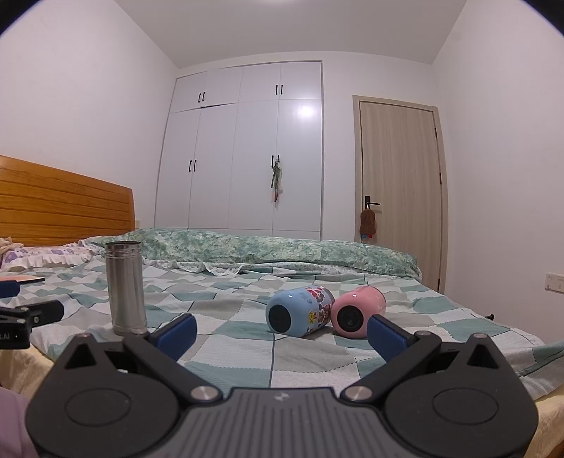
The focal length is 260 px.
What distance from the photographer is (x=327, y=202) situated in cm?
230.6

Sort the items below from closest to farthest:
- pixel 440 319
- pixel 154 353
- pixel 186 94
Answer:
pixel 154 353 → pixel 440 319 → pixel 186 94

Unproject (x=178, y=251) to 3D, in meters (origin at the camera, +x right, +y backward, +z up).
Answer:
(-0.545, -1.293, 0.016)

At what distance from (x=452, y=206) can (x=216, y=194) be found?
2.298 meters

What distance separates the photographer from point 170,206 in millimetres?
2529

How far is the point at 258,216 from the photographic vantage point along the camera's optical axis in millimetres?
2396

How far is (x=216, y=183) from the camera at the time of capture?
2.447m

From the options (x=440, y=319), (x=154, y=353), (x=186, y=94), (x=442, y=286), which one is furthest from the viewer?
(x=186, y=94)

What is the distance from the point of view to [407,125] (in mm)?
2177

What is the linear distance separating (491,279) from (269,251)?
162.7 centimetres

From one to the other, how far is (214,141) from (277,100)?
0.763 m

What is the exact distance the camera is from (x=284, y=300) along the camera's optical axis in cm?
40.8

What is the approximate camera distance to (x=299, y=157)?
7.640ft

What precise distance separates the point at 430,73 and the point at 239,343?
328.8 cm

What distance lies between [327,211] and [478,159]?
144.1cm

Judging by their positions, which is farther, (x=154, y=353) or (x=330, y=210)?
(x=330, y=210)

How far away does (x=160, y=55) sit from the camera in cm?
208.9

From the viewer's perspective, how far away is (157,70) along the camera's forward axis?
83.83 inches

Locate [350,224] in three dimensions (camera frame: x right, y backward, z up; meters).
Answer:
(0.597, -2.285, 0.266)

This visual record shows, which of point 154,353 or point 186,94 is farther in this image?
point 186,94

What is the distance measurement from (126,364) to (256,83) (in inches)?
116.54

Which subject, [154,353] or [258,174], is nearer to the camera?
[154,353]

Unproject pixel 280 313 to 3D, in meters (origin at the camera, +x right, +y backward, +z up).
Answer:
(-0.005, -0.407, -0.094)
